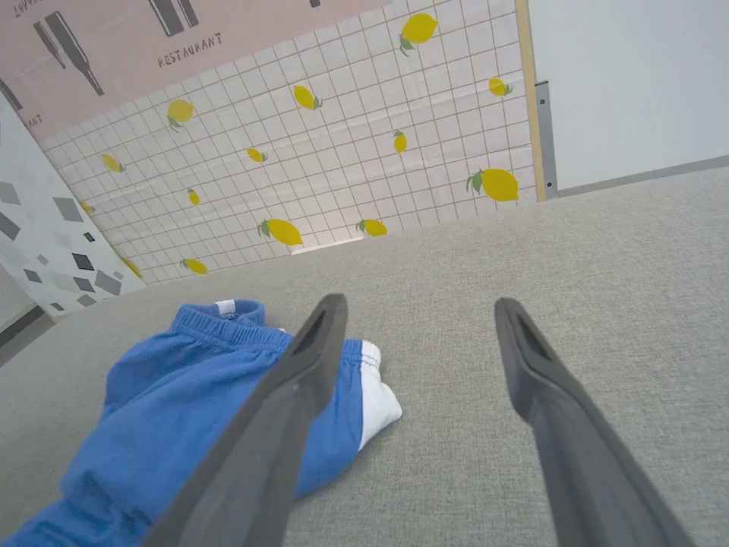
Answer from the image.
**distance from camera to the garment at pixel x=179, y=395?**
20.5 centimetres

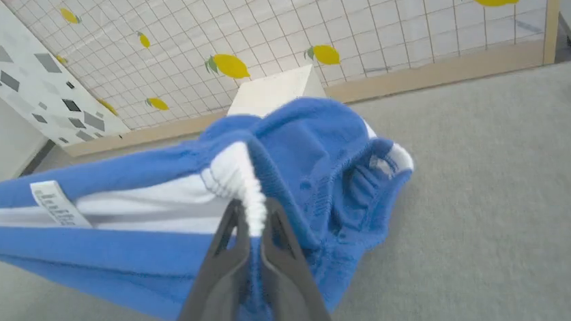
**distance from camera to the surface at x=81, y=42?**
96.9 centimetres

